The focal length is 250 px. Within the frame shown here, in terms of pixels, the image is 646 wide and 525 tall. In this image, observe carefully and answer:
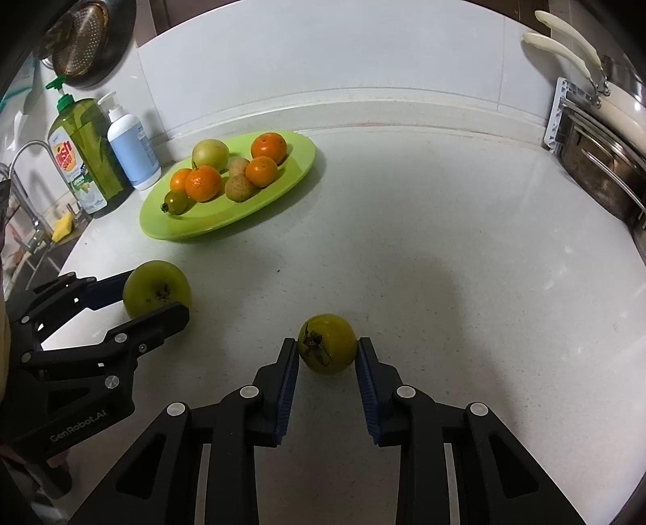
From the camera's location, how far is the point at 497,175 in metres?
0.234

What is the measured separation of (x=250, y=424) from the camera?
0.067 meters

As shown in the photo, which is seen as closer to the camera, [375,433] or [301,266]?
[375,433]

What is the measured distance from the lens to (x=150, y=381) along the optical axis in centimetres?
13.1

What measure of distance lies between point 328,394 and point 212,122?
0.425 m

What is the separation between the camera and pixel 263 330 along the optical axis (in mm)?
149

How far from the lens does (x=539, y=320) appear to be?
12.7 centimetres

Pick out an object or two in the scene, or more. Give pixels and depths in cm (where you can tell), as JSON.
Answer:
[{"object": "sink tap", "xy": [27, 202]}, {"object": "green dish soap bottle", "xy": [82, 158]}, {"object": "small yellow-green tomato", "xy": [328, 343], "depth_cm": 10.8}]

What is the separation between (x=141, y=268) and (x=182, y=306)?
1.46 inches

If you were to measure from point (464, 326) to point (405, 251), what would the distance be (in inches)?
2.72

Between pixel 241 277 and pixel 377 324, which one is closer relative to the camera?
pixel 377 324

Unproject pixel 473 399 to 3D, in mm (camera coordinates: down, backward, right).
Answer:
(67, -108, 81)

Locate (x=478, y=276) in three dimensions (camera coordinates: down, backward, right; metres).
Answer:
(-0.001, -0.155, 0.109)

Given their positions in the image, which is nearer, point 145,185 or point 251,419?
point 251,419

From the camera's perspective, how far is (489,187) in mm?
220

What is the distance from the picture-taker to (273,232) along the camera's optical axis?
20.2cm

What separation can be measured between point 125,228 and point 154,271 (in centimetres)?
23.0

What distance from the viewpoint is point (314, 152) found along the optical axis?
0.240 metres
